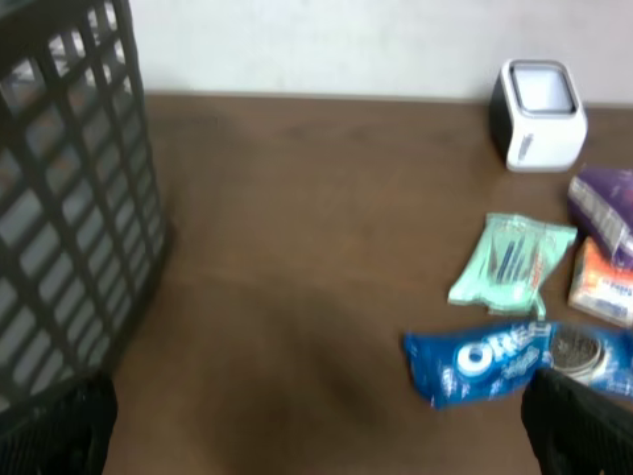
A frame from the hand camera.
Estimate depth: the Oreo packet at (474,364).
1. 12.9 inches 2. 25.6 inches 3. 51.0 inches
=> 1
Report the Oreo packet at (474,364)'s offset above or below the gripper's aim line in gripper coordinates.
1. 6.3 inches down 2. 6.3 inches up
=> 1
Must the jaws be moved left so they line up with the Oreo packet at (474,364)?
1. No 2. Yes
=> 1
